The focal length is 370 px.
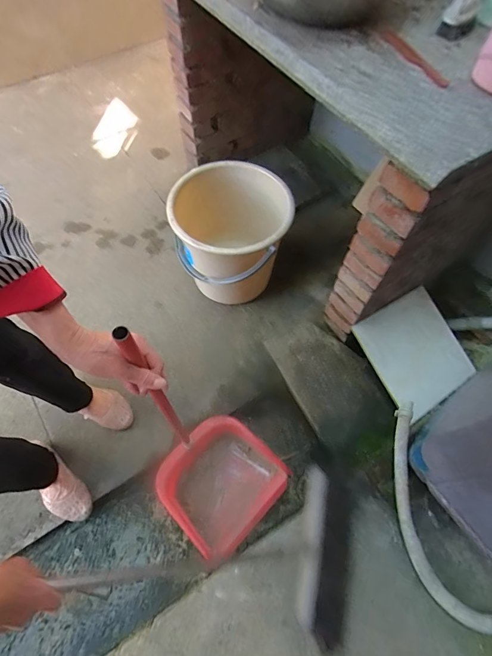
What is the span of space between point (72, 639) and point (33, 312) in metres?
0.894

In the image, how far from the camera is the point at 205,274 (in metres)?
1.094

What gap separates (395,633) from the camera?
72.8 cm

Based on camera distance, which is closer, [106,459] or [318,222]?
[106,459]

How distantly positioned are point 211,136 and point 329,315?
82.9cm

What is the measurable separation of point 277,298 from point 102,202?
0.850 metres

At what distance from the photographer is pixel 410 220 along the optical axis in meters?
0.675

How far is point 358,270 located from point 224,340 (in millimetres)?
494

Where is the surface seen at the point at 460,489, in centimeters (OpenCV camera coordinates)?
(40.7, 30.7, 70.1)

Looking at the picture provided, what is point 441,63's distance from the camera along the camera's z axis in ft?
2.690

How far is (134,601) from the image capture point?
890 millimetres

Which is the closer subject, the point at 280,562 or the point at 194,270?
the point at 280,562

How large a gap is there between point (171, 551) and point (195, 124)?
1334mm

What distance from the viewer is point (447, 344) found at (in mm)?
1133

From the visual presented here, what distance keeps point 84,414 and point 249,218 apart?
770 mm

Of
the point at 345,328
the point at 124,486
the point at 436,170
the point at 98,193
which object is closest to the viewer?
the point at 436,170

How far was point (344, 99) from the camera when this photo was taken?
677mm

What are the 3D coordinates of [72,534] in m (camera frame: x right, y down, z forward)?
(-0.446, 0.531, 0.945)

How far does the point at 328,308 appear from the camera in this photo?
1125 millimetres

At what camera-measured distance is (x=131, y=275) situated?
130.3 cm

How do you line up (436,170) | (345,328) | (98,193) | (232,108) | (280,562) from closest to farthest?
(436,170)
(280,562)
(345,328)
(232,108)
(98,193)

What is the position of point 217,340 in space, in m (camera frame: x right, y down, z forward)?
(-0.094, 0.040, 1.194)

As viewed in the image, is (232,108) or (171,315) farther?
(232,108)
